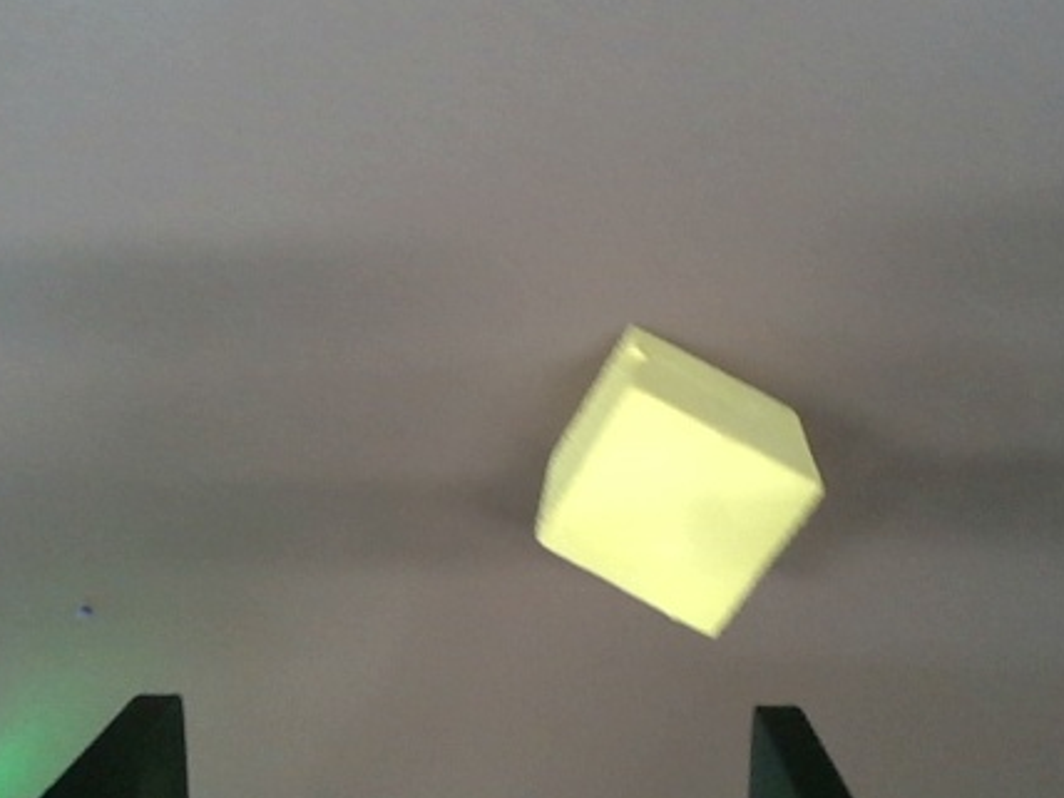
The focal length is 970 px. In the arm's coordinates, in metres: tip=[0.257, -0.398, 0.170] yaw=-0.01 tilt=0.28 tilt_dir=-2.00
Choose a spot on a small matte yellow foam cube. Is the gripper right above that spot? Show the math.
Small matte yellow foam cube: pixel (684, 478)
Going straight down, the gripper lands at: (559, 395)
Offset right in the image ≈ 0.041 m
Offset up in the image ≈ -0.003 m
Image right, in the arm's axes = (cos(yaw), sin(yaw)) = (cos(-0.01), sin(-0.01)) = (1.000, -0.010)
Image up, in the arm's axes = (-sin(yaw), cos(yaw)) = (0.010, 1.000)
Move = offset right × image right + offset up × image up = 0.041 × (1.000, -0.010) + (-0.003) × (0.010, 1.000) = (0.041, -0.003) m
Target = tip + move = (0.257, -0.398) + (0.041, -0.003) = (0.298, -0.401) m
Distance to move = √(0.041² + (-0.003)²) = 0.041 m
Lined up (within 0.02 m)? 0.041 ≥ 0.02, so no
